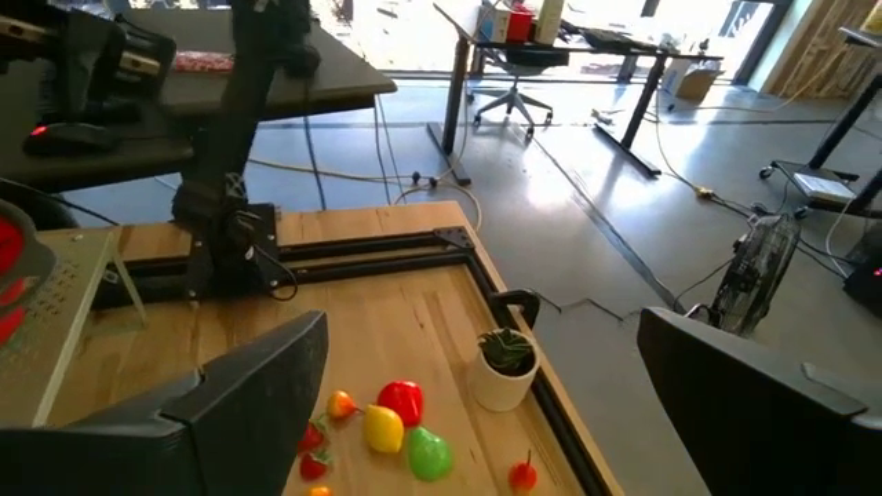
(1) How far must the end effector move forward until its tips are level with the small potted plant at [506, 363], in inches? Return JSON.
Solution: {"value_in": 14.0}
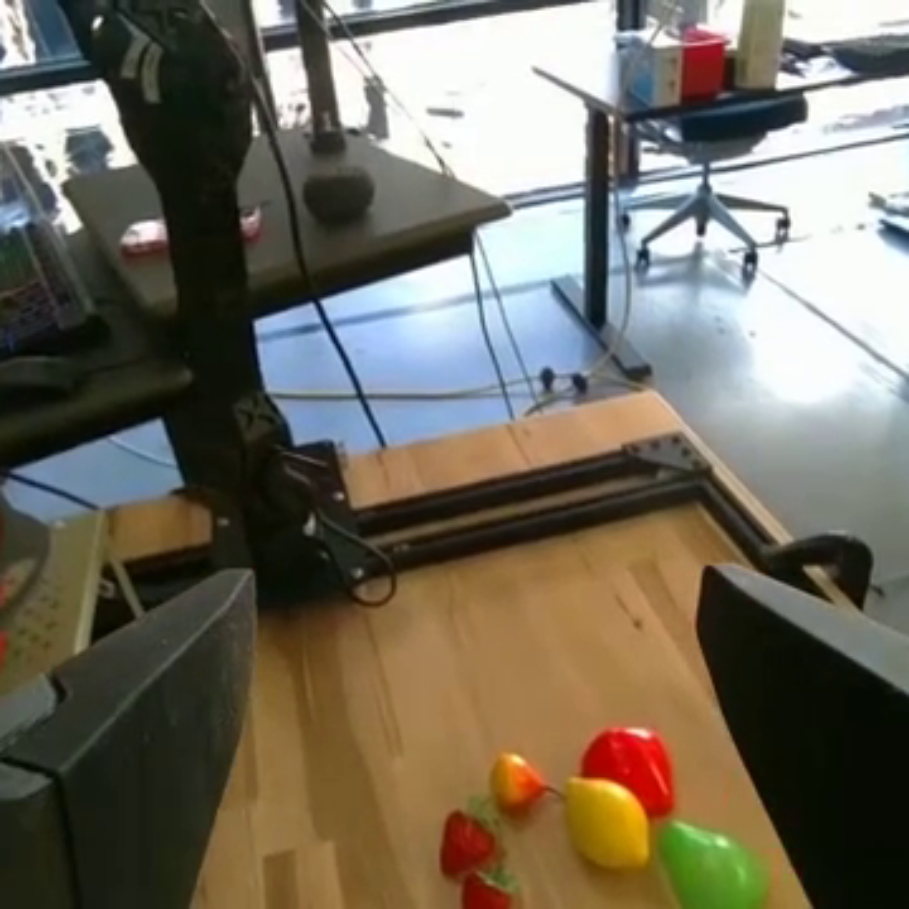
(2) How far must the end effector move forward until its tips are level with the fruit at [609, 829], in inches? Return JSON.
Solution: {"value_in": 10.2}
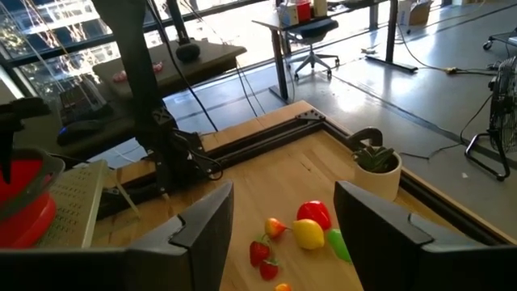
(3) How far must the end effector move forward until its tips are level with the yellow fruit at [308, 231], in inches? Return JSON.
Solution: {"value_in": 9.1}
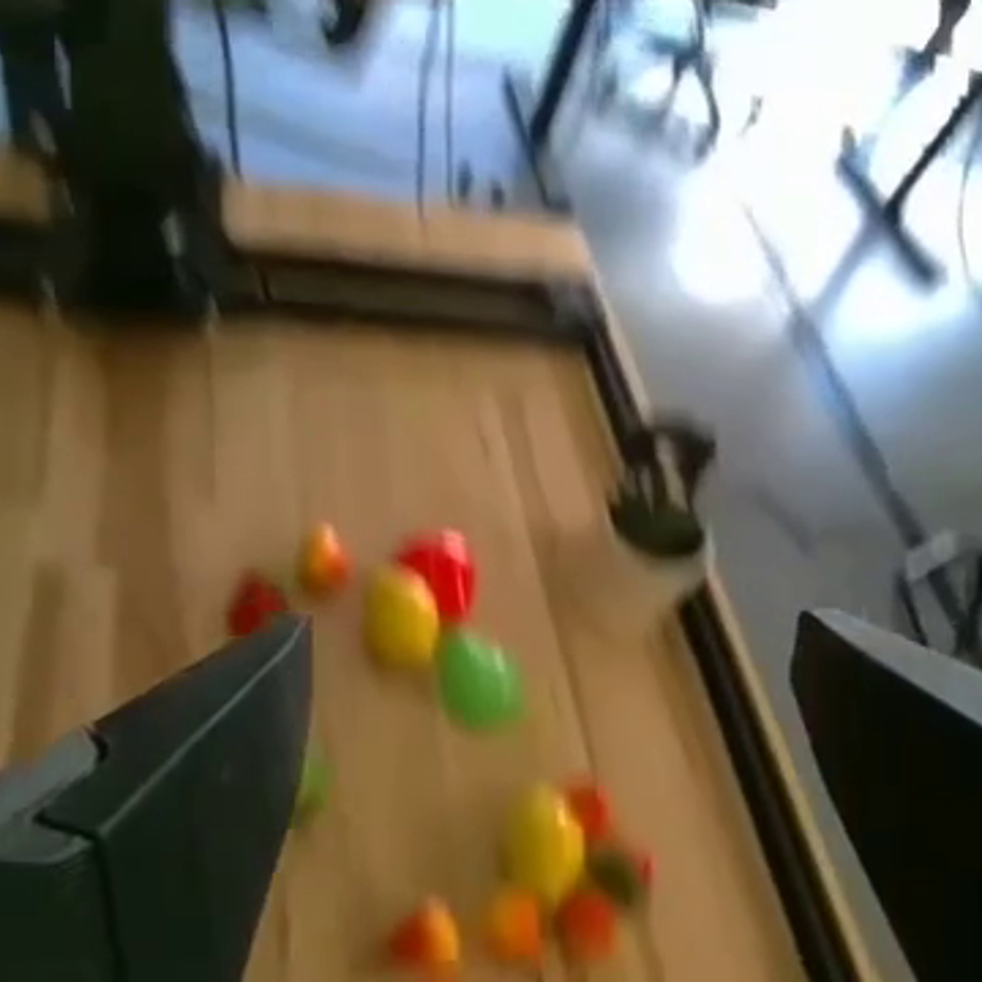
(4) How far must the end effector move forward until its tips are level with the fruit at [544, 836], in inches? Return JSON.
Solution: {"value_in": 10.3}
